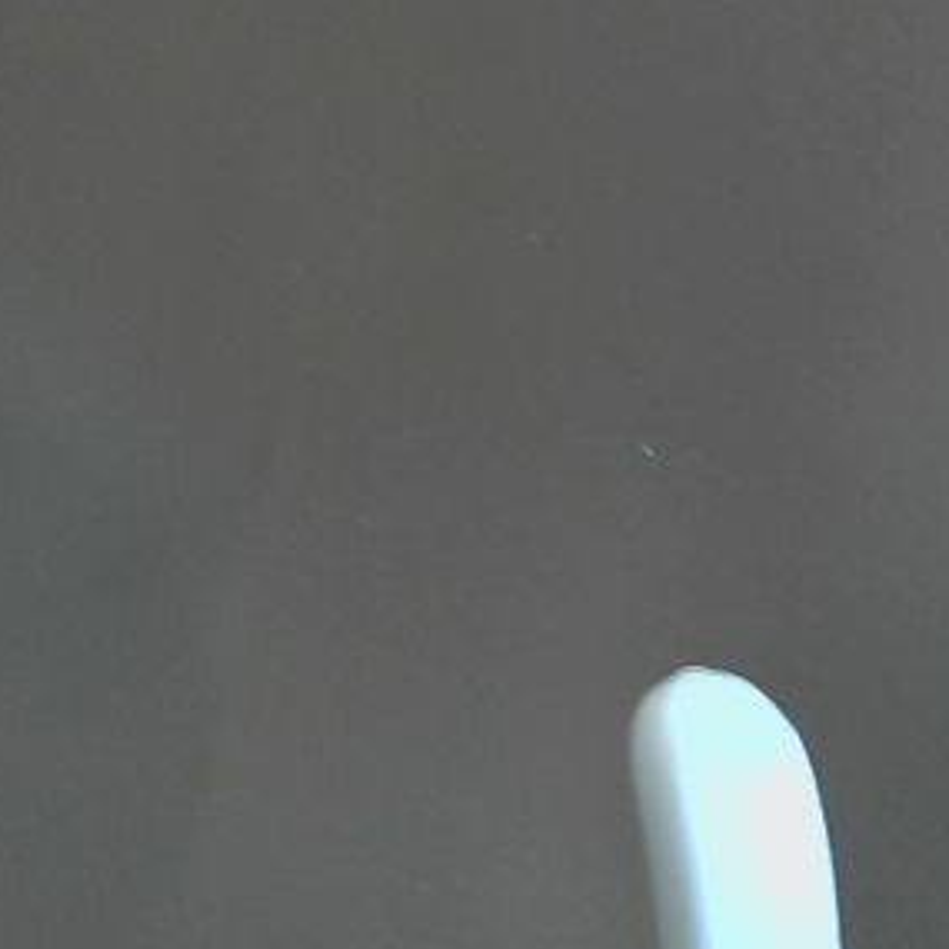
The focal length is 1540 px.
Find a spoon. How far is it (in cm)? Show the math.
Pixel: (734, 874)
Edge pixels: (652, 902), (834, 877)
Size in pixels = √((834 - 652)² + (902 - 877)²) = 184 px
Real size ≈ 1.6 cm
Distance = focal length · real size / size in pixels = 1540 · 1.6 / 184 = 13.4 cm
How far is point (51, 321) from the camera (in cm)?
37.7
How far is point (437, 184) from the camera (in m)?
0.364
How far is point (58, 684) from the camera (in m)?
0.376
